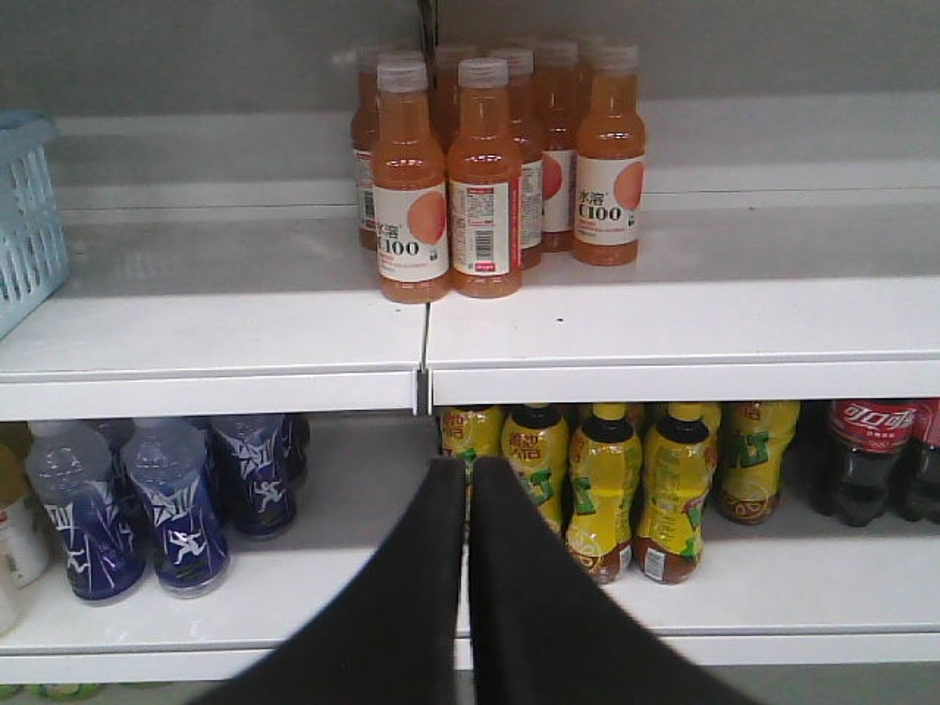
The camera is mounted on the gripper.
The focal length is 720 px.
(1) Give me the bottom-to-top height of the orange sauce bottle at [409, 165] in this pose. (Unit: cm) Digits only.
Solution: 19.3
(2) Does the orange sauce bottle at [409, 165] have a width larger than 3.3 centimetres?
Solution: yep
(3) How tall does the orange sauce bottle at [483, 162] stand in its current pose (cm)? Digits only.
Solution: 19.1
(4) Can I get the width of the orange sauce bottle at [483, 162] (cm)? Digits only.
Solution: 6.0
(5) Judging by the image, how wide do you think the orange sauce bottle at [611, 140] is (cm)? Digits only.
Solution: 6.0
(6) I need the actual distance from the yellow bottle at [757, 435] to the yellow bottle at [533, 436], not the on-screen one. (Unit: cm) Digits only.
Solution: 23.9
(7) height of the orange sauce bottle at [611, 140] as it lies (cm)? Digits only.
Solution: 18.8
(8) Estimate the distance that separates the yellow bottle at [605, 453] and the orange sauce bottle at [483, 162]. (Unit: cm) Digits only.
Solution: 28.4
